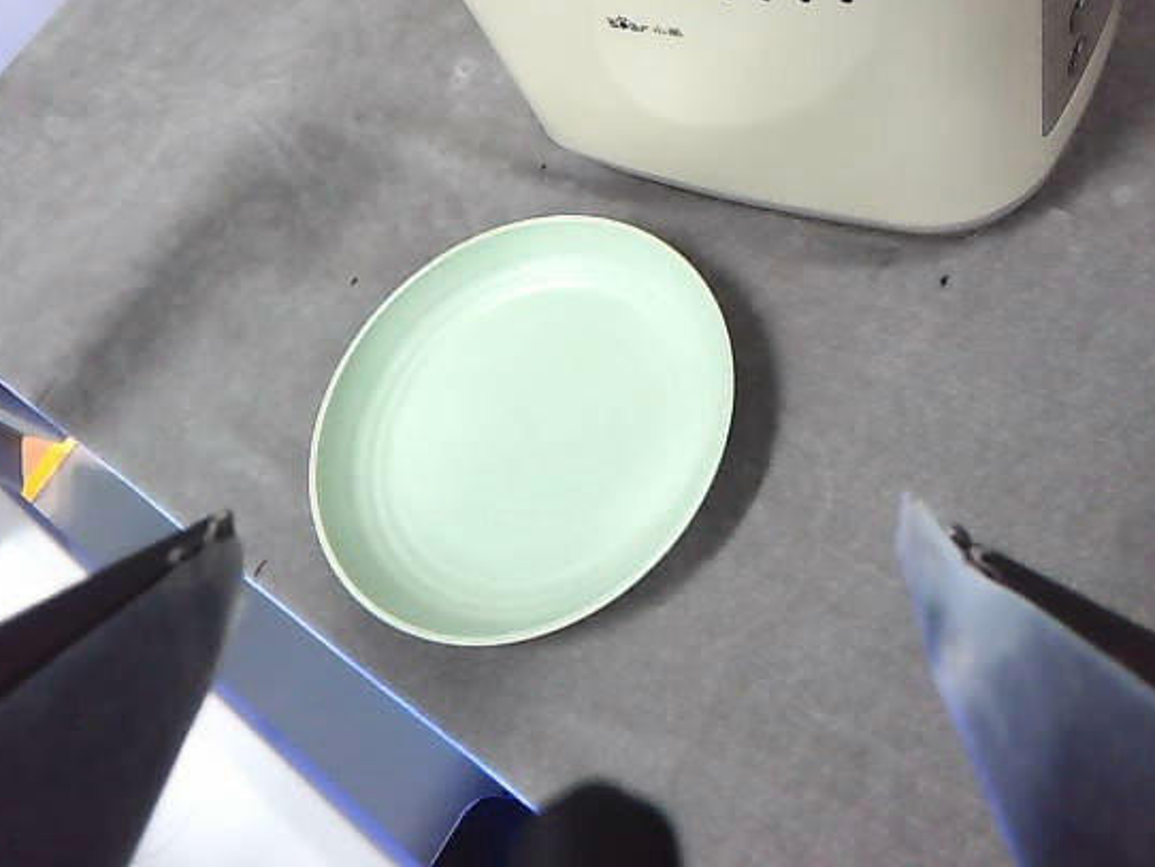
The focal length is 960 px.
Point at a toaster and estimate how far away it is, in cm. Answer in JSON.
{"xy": [847, 45], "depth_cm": 30.4}
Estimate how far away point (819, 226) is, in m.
0.417
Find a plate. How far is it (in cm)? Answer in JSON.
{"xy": [525, 424], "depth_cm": 42.2}
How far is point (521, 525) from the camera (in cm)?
39.9
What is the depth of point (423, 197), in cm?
52.5
